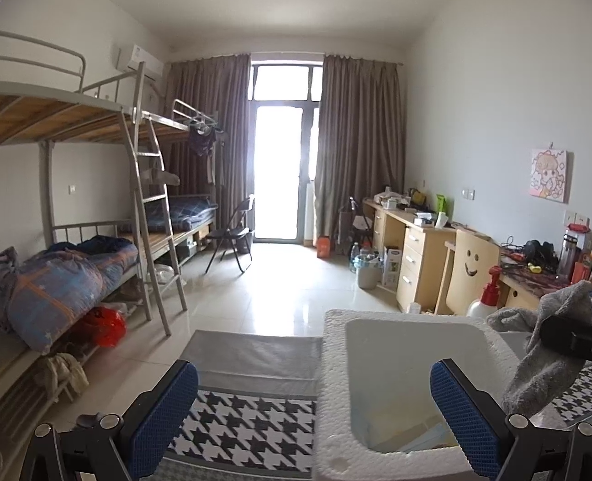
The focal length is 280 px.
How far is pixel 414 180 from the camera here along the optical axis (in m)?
3.177

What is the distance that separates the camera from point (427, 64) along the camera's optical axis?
2.553m

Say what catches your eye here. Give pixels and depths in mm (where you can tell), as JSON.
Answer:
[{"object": "white foam box", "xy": [343, 426], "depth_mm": 124}, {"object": "grey sock", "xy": [539, 372]}]

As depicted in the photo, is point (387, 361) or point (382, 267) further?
point (382, 267)

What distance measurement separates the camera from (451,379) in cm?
8.2

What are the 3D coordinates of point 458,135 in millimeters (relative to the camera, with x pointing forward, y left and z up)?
(2100, -1423, 998)

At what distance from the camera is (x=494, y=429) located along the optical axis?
51mm

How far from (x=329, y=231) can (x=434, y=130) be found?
183.6 cm

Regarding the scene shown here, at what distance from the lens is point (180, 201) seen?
10.898ft

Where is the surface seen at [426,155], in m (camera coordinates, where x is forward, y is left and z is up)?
(2.806, -1.428, 0.985)

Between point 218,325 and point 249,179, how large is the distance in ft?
7.488

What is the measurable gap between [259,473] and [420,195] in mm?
3004

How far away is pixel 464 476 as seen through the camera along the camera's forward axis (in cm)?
8.4

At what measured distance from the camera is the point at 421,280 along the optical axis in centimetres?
175.4

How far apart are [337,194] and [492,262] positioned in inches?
109.48

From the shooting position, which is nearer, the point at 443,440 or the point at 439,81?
the point at 443,440

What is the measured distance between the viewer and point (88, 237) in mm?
1889

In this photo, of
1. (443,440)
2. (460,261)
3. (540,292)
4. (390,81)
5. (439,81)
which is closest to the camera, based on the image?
(443,440)
